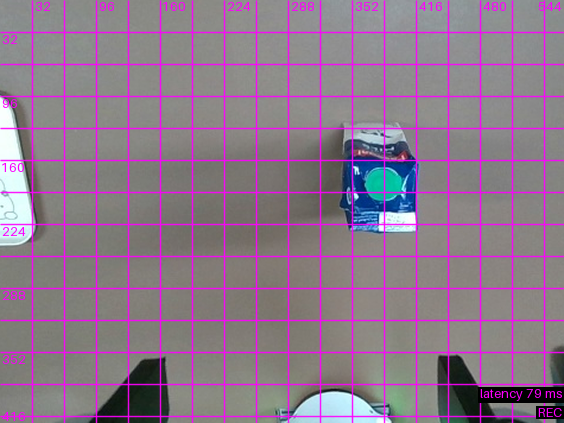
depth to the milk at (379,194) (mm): 440
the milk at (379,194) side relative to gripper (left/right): right
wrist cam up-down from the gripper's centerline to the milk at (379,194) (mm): up 30
